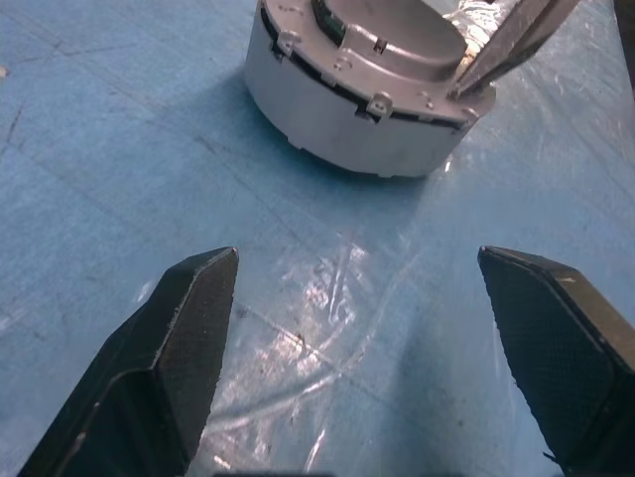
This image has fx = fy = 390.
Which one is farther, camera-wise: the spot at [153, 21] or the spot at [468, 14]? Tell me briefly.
The more distant is the spot at [468, 14].
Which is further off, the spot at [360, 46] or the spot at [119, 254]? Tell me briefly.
The spot at [360, 46] is the more distant one.
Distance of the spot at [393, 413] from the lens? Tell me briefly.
That's 10 cm.
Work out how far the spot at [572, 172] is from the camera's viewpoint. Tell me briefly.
It's about 22 cm away.
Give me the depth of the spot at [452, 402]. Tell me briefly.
Around 11 cm.
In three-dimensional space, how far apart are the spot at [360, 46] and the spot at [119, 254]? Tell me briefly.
10 cm
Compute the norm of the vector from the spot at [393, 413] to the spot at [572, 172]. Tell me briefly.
Roughly 19 cm.
